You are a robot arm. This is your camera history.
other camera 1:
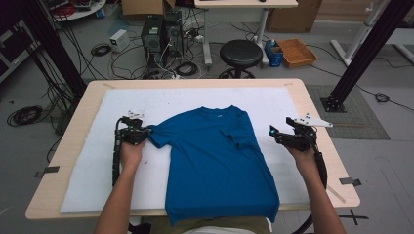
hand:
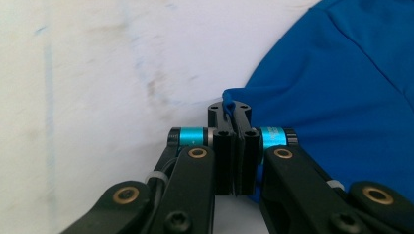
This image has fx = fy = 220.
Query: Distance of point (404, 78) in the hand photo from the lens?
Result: 132 millimeters
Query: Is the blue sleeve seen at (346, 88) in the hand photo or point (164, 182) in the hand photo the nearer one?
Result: Point (164, 182) in the hand photo
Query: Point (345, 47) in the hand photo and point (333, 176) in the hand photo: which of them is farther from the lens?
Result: Point (345, 47) in the hand photo
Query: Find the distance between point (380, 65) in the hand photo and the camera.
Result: 139 millimeters
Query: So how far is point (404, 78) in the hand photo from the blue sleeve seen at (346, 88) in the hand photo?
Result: 43 millimeters
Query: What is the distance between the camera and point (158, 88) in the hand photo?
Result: 127 millimeters
